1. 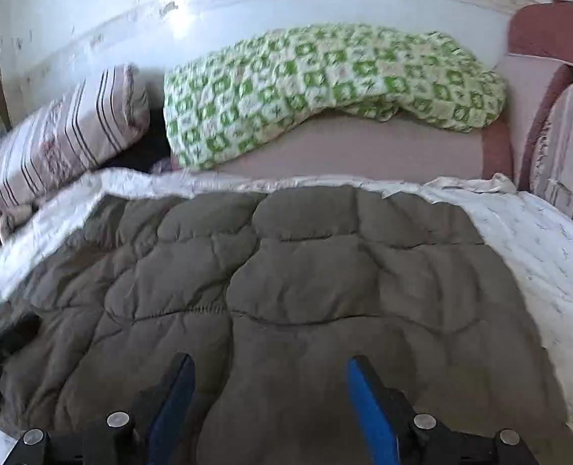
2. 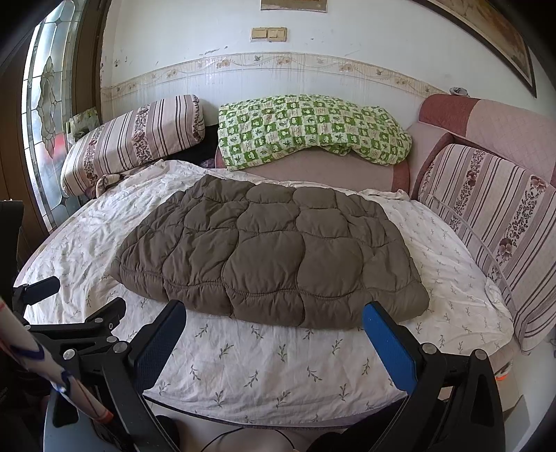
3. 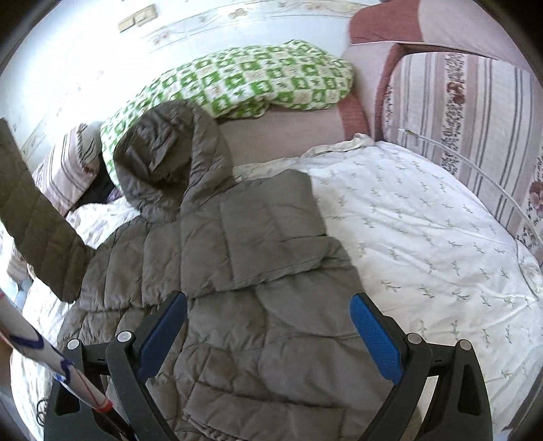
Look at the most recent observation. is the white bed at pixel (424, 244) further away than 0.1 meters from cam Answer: Yes
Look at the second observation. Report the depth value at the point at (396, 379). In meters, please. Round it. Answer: 0.07
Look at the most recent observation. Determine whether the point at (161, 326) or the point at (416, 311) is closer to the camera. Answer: point at (161, 326)
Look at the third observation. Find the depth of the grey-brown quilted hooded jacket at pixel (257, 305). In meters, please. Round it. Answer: 0.22
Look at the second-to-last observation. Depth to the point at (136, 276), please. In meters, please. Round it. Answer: 0.28
